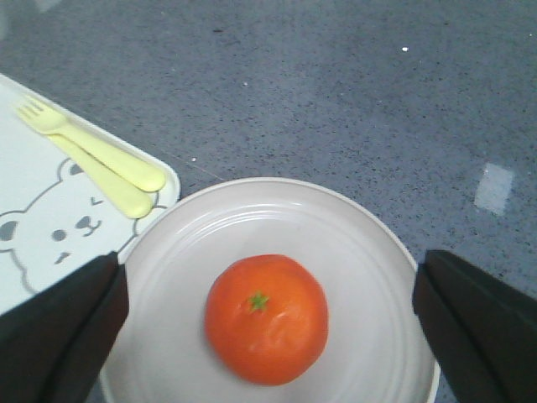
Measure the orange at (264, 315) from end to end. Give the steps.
True size ≈ 6.8 cm
Edges: (222, 273), (312, 363)
Apparent size = sqrt((312 - 222)^2 + (363 - 273)^2) = 127 px
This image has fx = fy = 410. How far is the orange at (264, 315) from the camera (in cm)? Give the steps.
Depth = focal length * true size / apparent size = 410 * 6.8 / 127 = 22.0 cm
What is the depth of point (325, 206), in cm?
29.1
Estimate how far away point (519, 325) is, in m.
0.070
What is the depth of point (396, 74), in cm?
40.9
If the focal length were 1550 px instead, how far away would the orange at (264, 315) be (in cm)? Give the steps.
Depth = focal length * true size / apparent size = 1550 * 6.8 / 127 = 83.0 cm
